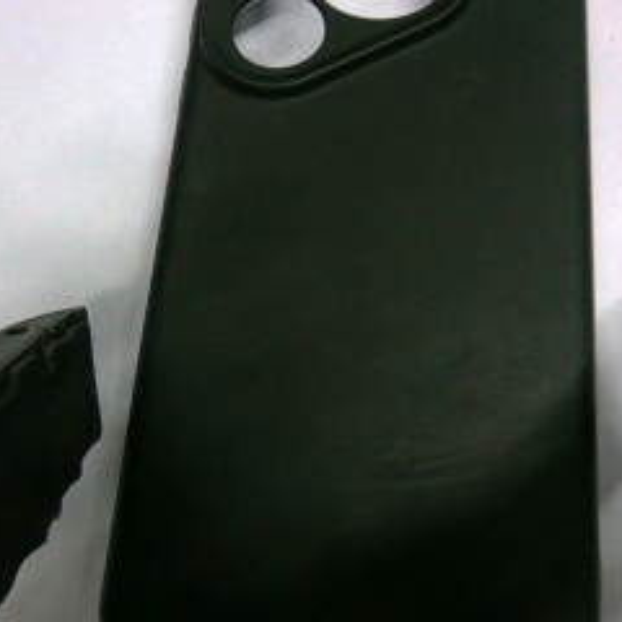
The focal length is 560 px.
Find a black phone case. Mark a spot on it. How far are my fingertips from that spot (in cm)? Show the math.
Where the fingertips would meet: pixel (372, 343), depth ≈ 11.2 cm
Black phone case: pixel (356, 485), depth ≈ 9.4 cm
Ahead = object depth - fingertip depth = 9.4 - 11.2 = -1.8 cm
Right of the fingertips ≈ -0.4 cm
Down from the fingertips ≈ 2.3 cm
Distance = sqrt(ahead^2 + right^2 + down^2) = sqrt((-1.8)^2 + (-0.4)^2 + 2.3^2) = 2.9 cm
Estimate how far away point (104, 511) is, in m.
0.10
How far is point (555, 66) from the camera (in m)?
0.13
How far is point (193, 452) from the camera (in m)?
0.10
